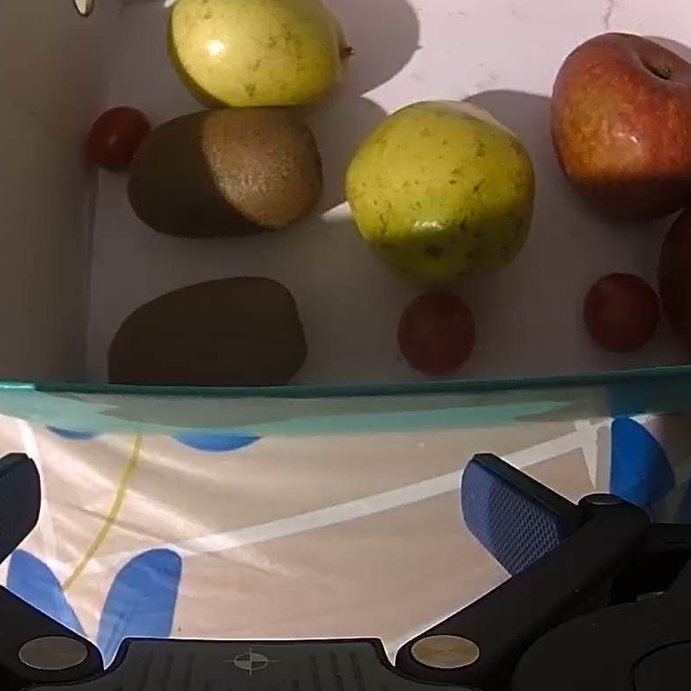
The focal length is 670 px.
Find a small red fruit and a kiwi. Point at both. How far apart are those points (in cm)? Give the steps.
Small red fruit: pixel (436, 324), depth ≈ 20.8 cm
Kiwi: pixel (219, 171), depth ≈ 21.9 cm
Gap across the image ≈ 8.6 cm
Depth gap = 21.9 − 20.8 = 1.1 cm
Distance = √(gap across the image² + depth gap²) = √(8.6² + 1.1²) = 8.7 cm
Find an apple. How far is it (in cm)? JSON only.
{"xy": [634, 111], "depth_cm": 17.6}
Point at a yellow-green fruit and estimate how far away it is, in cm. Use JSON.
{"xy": [441, 183], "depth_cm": 17.9}
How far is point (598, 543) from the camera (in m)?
0.080
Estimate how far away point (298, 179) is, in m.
0.218
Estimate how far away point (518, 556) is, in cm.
11.0
